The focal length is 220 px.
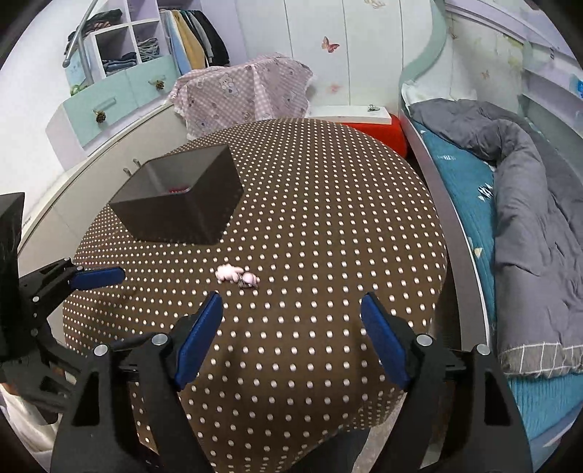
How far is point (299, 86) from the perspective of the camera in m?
1.17

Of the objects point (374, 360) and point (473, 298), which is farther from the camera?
point (473, 298)

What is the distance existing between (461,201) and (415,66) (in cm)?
117.1

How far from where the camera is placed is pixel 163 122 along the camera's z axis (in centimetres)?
86.0

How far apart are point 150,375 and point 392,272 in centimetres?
17.2

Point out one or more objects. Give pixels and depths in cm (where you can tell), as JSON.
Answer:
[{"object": "red stool", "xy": [379, 133], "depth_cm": 121.3}, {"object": "pink checked cloth", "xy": [244, 91], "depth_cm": 85.7}, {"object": "grey duvet", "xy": [528, 204]}, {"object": "white cabinet", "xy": [91, 189]}]

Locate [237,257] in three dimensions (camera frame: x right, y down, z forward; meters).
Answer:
(-0.049, 0.018, 0.203)

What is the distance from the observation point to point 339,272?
0.17 meters

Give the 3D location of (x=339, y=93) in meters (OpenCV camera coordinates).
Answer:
(0.356, -1.045, 1.362)

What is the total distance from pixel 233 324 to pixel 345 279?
0.09 m

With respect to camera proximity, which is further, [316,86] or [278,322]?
[316,86]

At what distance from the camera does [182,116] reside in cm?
96.9

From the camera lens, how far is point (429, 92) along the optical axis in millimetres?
1090

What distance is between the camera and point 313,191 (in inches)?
9.87

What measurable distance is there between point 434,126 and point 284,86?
851mm

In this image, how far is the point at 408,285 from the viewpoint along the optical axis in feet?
0.51

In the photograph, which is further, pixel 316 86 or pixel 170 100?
pixel 316 86

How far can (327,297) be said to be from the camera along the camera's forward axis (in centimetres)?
16.3
